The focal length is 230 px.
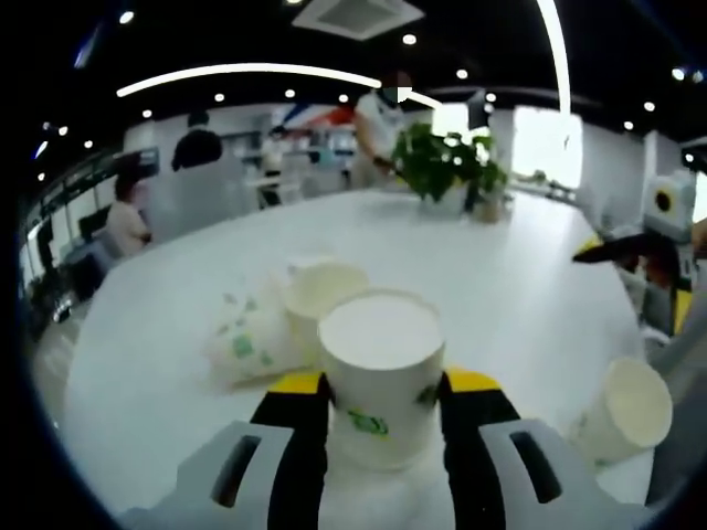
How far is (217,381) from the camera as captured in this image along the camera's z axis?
17.9cm

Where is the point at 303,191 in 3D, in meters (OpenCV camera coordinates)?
(-0.871, -0.944, 2.585)

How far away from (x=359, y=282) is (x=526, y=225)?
0.714 metres

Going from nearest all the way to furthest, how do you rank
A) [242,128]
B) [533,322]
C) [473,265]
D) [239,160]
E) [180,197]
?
[533,322] < [473,265] < [180,197] < [239,160] < [242,128]

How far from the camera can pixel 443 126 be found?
4873mm

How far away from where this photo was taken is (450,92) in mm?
3886

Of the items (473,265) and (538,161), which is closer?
(473,265)

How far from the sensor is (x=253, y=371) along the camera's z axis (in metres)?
0.179

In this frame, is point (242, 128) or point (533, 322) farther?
point (242, 128)

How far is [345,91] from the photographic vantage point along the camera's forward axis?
4411 millimetres

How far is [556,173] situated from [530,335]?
5268 mm

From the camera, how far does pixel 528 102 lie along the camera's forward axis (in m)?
3.266

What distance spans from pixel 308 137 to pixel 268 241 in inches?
192.58

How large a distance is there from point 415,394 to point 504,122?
5804 millimetres

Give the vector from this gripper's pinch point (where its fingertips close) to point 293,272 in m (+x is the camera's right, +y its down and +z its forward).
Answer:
(-0.077, -0.050, 0.090)

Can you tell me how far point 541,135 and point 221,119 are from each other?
6.541 m

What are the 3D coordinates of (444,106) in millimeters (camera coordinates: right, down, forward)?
(1675, -4074, 4611)

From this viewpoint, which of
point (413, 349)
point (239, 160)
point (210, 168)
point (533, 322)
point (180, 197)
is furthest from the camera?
point (239, 160)

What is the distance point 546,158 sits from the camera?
3.570 metres

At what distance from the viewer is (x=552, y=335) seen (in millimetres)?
231

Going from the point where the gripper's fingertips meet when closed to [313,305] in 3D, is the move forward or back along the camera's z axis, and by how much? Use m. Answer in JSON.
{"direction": "forward", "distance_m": 0.045}

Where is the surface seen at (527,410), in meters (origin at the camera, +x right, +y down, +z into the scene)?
(0.134, 0.124, 0.151)

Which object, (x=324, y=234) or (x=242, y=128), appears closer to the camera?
(x=324, y=234)

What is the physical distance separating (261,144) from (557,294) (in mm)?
5248

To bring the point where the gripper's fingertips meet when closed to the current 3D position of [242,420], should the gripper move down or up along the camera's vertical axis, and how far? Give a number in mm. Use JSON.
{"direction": "down", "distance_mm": 77}

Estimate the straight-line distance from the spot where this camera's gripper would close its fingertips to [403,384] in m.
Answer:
0.050

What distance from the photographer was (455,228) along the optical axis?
611mm
